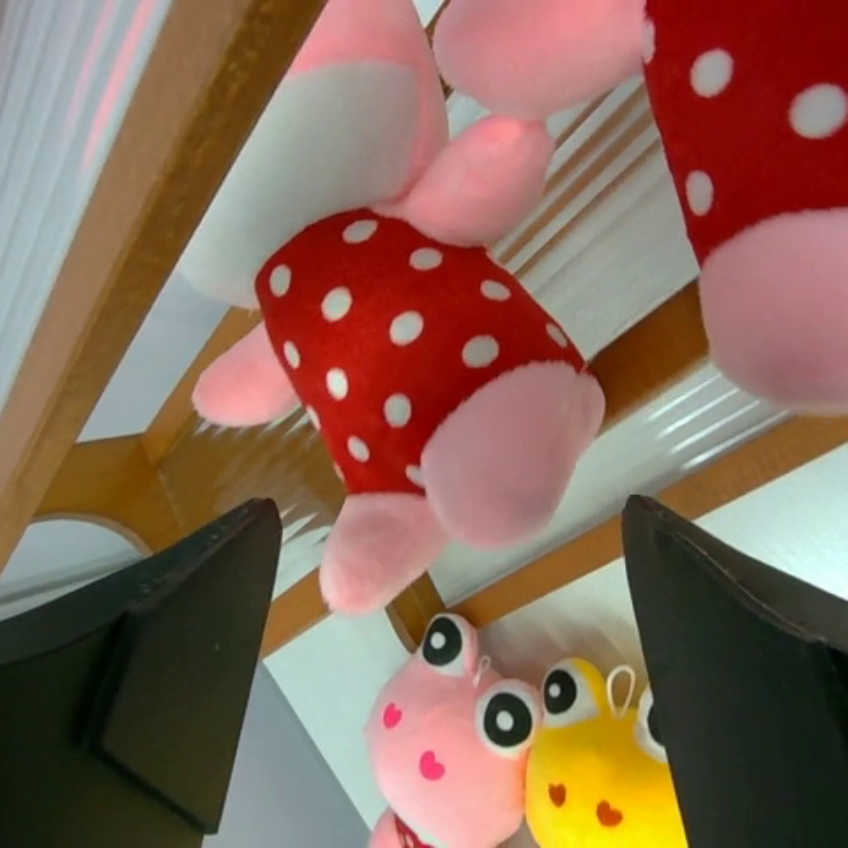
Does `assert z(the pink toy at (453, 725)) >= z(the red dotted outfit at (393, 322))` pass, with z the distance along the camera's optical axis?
yes

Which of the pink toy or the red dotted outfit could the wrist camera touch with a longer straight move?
the pink toy

